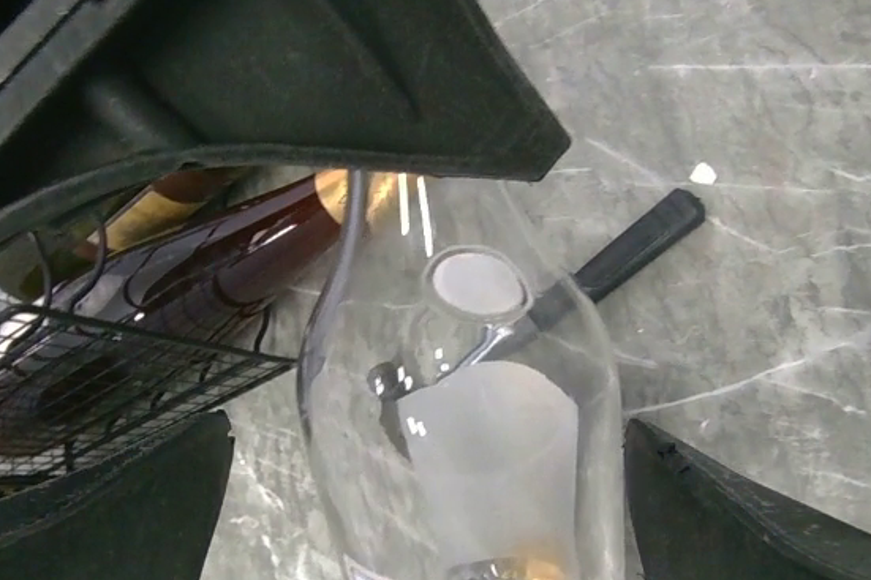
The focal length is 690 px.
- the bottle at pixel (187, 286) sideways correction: left by 0.12 m
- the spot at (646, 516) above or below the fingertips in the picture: below
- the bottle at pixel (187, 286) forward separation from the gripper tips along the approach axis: 0.15 m
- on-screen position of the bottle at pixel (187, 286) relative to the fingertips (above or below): above
